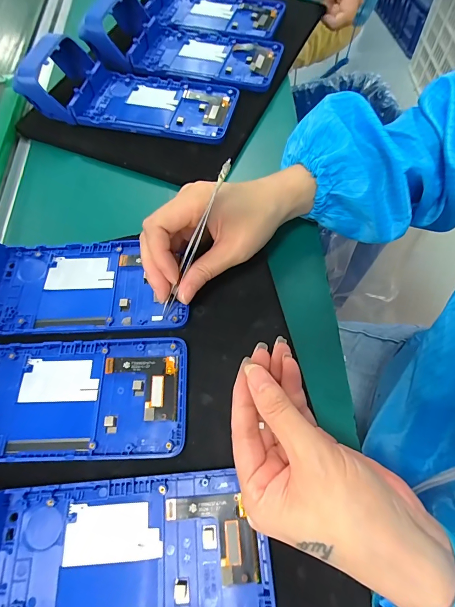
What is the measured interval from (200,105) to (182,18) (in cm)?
17.2

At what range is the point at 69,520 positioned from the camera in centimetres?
20.0

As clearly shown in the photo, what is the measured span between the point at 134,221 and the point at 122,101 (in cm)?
14.2

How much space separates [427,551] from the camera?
14.3 centimetres

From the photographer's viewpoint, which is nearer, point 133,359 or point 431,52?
point 133,359

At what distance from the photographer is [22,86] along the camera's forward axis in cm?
33.5

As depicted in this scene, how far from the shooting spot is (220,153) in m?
0.33

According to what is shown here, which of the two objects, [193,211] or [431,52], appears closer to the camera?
[193,211]

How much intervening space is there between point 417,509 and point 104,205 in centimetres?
36.1

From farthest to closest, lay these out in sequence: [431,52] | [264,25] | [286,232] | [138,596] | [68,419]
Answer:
[431,52], [264,25], [286,232], [68,419], [138,596]

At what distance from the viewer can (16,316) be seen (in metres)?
0.26

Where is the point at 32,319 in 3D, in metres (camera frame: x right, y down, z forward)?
(-0.152, 0.013, 0.258)

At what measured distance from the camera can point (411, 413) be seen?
0.26m

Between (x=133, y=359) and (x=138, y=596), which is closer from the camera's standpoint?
(x=138, y=596)

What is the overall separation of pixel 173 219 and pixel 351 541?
0.631ft

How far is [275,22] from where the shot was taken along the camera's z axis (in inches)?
16.36

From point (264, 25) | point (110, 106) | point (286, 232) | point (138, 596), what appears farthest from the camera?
point (264, 25)

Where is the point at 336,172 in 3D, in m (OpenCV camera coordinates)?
(0.084, -0.101, 0.256)

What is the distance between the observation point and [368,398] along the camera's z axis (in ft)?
1.42

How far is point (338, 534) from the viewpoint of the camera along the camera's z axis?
14.4 cm

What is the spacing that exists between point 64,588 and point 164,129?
373mm

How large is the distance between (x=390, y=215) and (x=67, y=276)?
0.28 meters

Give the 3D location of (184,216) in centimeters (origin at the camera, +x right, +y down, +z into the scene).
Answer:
(-2.8, -5.6, 21.3)
